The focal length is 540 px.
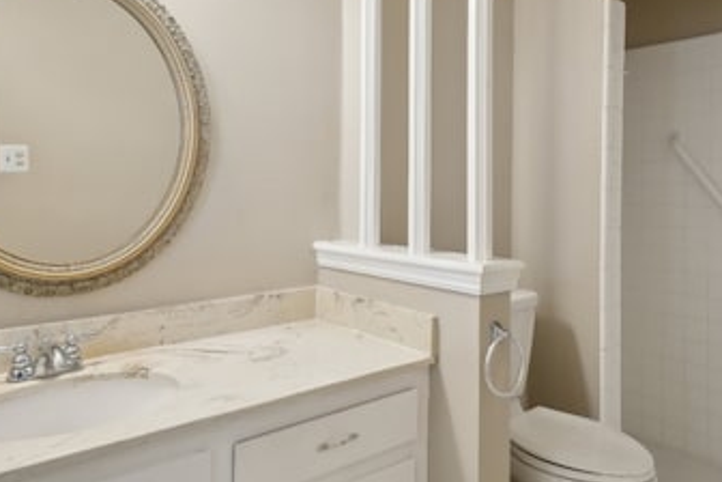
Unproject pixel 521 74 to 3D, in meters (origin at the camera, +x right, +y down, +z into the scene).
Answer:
(0.70, -0.73, 2.23)

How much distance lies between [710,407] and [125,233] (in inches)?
104

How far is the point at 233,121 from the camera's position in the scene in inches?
65.7

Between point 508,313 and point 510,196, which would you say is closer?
point 508,313

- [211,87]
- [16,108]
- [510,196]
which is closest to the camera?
[16,108]

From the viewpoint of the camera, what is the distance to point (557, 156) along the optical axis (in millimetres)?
2108

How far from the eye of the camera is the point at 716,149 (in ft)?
7.89

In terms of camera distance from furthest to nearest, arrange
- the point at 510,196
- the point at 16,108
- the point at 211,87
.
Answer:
the point at 510,196 > the point at 211,87 > the point at 16,108

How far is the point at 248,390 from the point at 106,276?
1.78ft

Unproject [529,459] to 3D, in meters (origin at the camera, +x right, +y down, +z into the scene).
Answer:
(0.53, 0.66, 1.70)

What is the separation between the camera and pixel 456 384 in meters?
1.42

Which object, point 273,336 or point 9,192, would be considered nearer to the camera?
point 9,192

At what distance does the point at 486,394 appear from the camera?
1.39 meters

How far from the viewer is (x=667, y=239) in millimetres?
2632

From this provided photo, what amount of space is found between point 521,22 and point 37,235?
191cm

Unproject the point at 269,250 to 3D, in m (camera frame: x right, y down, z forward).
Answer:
(-0.28, 0.02, 1.78)

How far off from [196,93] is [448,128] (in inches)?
38.7

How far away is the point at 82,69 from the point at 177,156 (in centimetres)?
31

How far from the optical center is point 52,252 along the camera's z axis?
145 centimetres

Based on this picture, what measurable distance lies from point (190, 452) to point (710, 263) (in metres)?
2.43

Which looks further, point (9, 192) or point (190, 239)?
point (190, 239)

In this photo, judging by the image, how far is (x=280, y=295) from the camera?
70.6 inches

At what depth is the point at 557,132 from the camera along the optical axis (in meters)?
2.09
